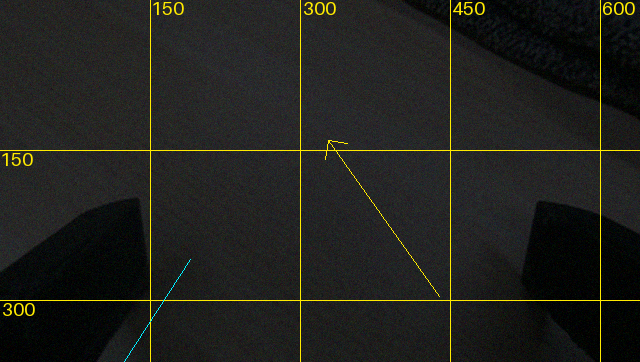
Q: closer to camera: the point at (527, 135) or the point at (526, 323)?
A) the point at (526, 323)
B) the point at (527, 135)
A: A)
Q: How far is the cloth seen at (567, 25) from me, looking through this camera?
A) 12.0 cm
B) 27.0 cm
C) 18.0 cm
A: A)
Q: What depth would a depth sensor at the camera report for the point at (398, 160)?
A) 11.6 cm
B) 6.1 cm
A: A)
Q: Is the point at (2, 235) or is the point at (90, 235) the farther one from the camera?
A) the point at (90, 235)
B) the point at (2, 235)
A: B)
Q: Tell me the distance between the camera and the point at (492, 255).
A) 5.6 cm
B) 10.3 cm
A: B)
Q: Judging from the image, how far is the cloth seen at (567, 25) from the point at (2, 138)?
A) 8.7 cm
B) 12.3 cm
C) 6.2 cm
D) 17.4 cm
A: D)
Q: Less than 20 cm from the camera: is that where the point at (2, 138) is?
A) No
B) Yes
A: B)
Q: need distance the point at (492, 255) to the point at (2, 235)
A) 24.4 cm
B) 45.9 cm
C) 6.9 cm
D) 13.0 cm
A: D)
